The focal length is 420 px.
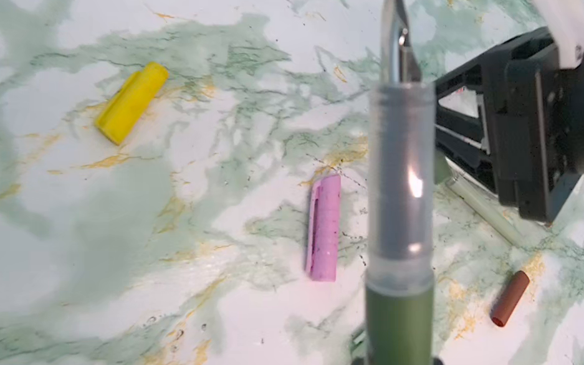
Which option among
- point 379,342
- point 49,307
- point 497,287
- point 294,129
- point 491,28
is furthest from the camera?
point 491,28

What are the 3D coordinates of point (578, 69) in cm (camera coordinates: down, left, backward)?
(-4.4, -12.0, -15.2)

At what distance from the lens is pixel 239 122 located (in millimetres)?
245

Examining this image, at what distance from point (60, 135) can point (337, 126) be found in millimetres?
141

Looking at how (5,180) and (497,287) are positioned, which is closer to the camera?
(5,180)

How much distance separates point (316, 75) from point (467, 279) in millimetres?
169

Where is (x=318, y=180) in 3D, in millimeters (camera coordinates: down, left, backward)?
(-2, -18, -249)

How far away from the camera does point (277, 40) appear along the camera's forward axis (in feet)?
0.857

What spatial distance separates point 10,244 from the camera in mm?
205

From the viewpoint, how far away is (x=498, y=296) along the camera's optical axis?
291 millimetres

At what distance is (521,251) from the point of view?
1.005 ft

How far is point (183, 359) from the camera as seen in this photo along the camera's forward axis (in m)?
0.219

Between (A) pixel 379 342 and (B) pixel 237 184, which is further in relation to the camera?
(B) pixel 237 184

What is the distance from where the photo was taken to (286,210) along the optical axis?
247 millimetres

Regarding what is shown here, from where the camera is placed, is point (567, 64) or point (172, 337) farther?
point (172, 337)

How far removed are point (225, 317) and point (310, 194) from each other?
0.075m

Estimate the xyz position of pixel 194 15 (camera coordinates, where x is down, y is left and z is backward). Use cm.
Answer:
(-8.9, 5.2, -24.6)

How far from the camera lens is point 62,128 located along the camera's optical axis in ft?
0.712

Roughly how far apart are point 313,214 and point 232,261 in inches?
1.93

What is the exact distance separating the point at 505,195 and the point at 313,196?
0.363 feet

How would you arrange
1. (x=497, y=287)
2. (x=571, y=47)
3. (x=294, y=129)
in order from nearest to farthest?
(x=571, y=47) → (x=294, y=129) → (x=497, y=287)

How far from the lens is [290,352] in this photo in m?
0.235

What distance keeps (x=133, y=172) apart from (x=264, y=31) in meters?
0.106
